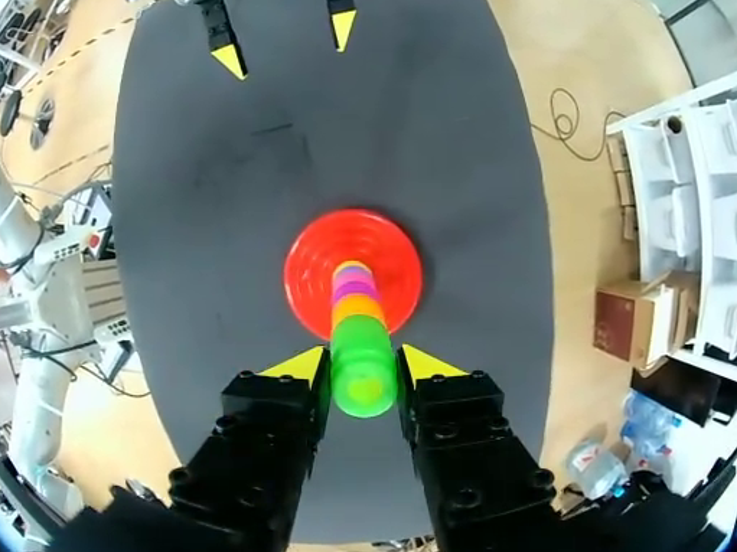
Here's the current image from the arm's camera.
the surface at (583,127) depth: 1.03m
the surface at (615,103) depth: 1.01m
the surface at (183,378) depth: 0.41m
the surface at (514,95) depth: 0.35m
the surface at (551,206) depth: 1.09m
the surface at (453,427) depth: 0.07m
